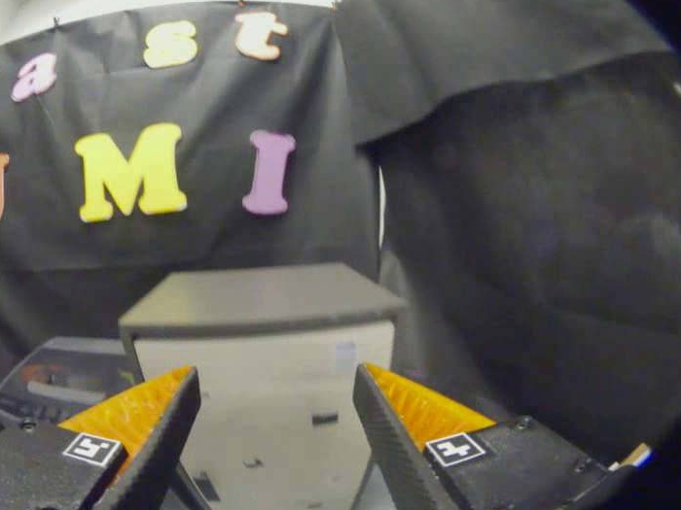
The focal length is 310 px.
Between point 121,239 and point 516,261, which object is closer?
point 516,261

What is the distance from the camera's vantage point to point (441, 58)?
0.458 m

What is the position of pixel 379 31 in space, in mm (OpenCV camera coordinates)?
(139, -643, 592)

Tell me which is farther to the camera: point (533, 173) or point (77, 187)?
point (77, 187)

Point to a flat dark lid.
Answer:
(259, 297)

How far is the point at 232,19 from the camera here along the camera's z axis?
2.182ft

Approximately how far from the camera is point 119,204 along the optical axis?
25.74 inches

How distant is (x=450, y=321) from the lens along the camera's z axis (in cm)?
72.6

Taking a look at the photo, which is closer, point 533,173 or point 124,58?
point 533,173

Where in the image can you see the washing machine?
(264, 397)

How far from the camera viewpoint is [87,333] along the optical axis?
660 mm

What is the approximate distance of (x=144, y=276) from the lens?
721 millimetres

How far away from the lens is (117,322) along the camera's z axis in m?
0.700

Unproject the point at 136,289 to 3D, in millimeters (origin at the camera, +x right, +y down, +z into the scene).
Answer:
(-545, 112, 716)

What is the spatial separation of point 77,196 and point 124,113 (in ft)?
0.973

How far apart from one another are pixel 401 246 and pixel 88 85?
106.8 centimetres

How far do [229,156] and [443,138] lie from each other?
541 millimetres

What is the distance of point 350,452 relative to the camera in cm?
28.4

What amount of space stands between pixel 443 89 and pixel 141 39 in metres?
0.875
